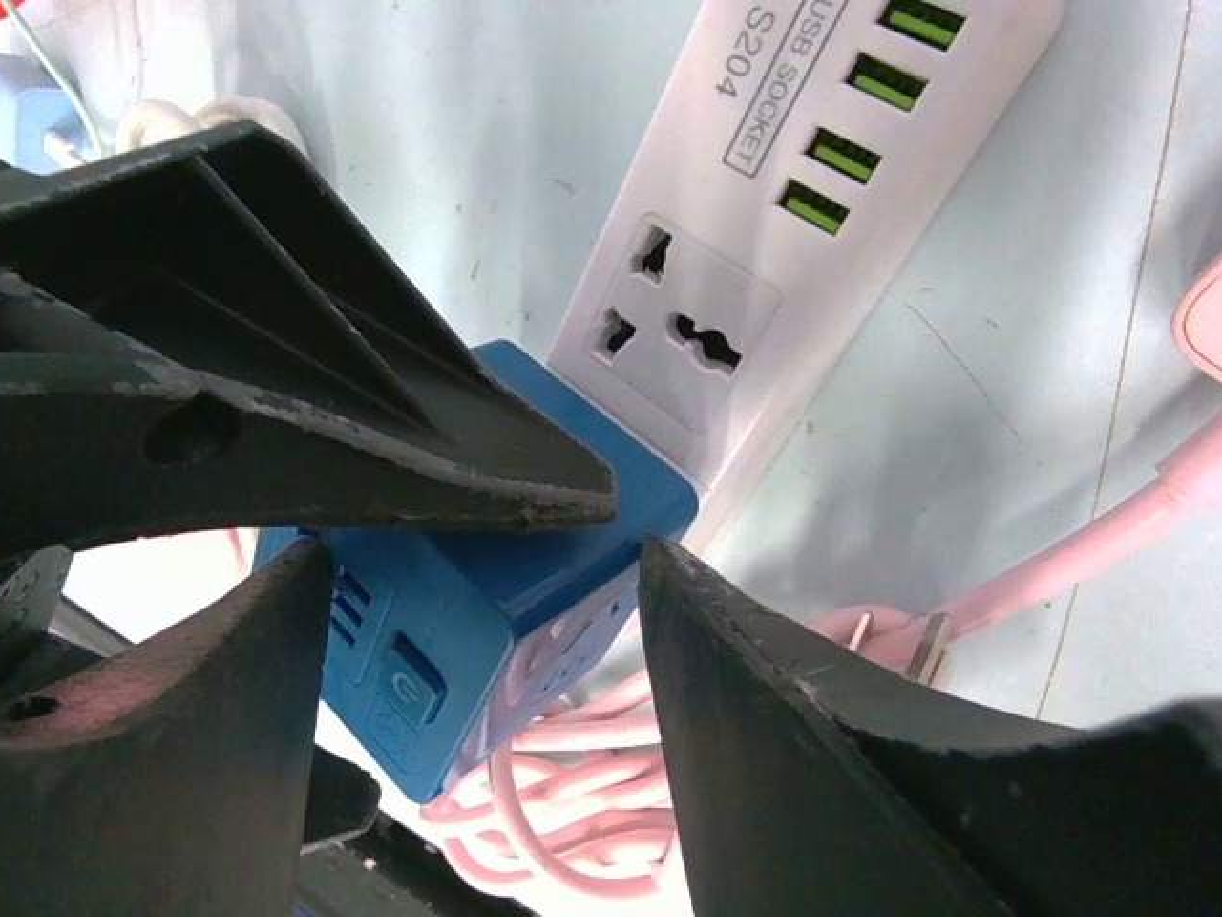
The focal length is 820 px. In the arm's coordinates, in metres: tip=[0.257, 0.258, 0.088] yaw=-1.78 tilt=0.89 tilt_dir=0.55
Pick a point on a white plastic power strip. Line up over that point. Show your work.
White plastic power strip: pixel (835, 96)
Where the gripper would land: (486, 556)
Error right in the image ≈ 0.037 m
Error up in the image ≈ 0.079 m
Image right, in the arm's axes = (cos(yaw), sin(yaw)) = (cos(-1.78), sin(-1.78)) = (-0.208, -0.978)
Image up, in the arm's axes = (-sin(yaw), cos(yaw)) = (0.978, -0.208)
Move = error right × image right + error up × image up = 0.037 × (-0.208, -0.978) + 0.079 × (0.978, -0.208) = (0.070, -0.053) m
Target = tip + move = (0.257, 0.258) + (0.070, -0.053) = (0.327, 0.205) m
Distance to move = √(0.070² + (-0.053)²) = 0.088 m
Lined up to begin with (within 0.02 m)? 0.088 ≥ 0.02, so no
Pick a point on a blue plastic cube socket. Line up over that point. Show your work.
Blue plastic cube socket: pixel (480, 616)
Where the gripper would land: (486, 556)
Error right in the image ≈ 0.013 m
Error up in the image ≈ 0.000 m
Image right, in the arm's axes = (cos(yaw), sin(yaw)) = (cos(-1.78), sin(-1.78)) = (-0.208, -0.978)
Image up, in the arm's axes = (-sin(yaw), cos(yaw)) = (0.978, -0.208)
Move = error right × image right + error up × image up = 0.013 × (-0.208, -0.978) + 0.000 × (0.978, -0.208) = (-0.003, -0.013) m
Target = tip + move = (0.257, 0.258) + (-0.003, -0.013) = (0.254, 0.245) m
Distance to move = √((-0.003)² + (-0.013)²) = 0.013 m
Lined up to begin with (within 0.02 m)? 0.013 < 0.02, so yes
